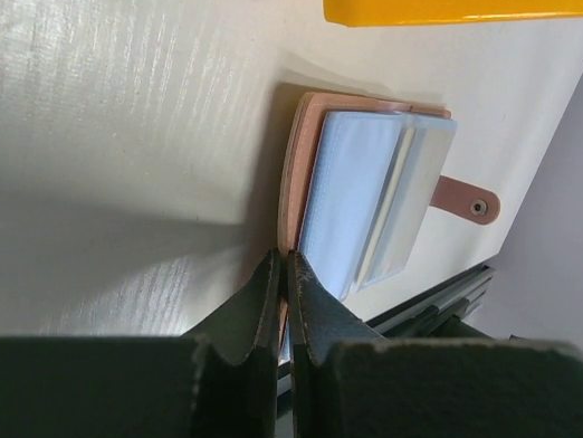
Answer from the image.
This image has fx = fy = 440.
Please determine how far apart the surface at (475,69) and the surface at (427,248) are. No need to be exact.

14 cm

Compare the depth of the surface at (337,240) and the surface at (427,248); which is closer to the camera?

the surface at (337,240)

What's the camera depth reading for the surface at (475,75)? No need to be exact.

27 cm

I'd like to know which is nearer the camera: the surface at (350,139) or the surface at (475,69).

the surface at (350,139)

Am I right that the surface at (185,163) is closer to the camera than the surface at (340,225), or not? Yes or no?

yes

I need the actual distance from the surface at (475,75) to the surface at (337,240), not the on-screen one. No need to be exact.

17 cm

